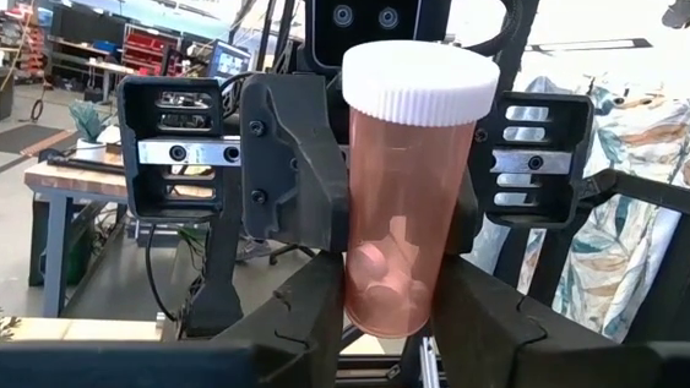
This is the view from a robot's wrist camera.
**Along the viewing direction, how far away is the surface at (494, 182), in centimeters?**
It's roughly 17.3cm from the lens.

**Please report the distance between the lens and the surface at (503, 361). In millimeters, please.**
Maybe 63mm.

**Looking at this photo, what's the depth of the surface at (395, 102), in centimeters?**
The depth is 6.7cm.

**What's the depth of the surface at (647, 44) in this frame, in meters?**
Roughly 2.564m.

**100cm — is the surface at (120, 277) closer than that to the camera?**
nope

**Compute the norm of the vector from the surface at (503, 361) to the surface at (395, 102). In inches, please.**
That's roughly 1.8in.

